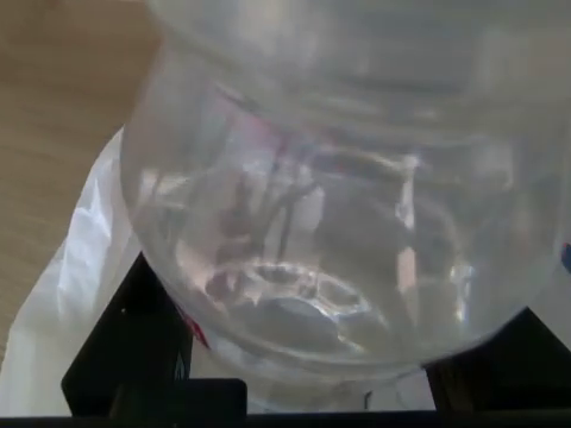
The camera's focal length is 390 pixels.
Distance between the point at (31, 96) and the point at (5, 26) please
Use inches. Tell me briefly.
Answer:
The distance is about 4.8 inches.
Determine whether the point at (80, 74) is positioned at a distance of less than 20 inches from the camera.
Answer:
Yes
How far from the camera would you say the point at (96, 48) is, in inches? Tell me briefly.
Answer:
Somewhere near 16.1 inches.
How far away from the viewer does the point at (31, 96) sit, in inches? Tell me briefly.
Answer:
About 14.6 inches from the camera.
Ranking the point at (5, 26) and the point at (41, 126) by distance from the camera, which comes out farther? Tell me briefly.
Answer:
The point at (5, 26) lies farther out.
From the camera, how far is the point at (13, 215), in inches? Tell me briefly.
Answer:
11.3 inches.
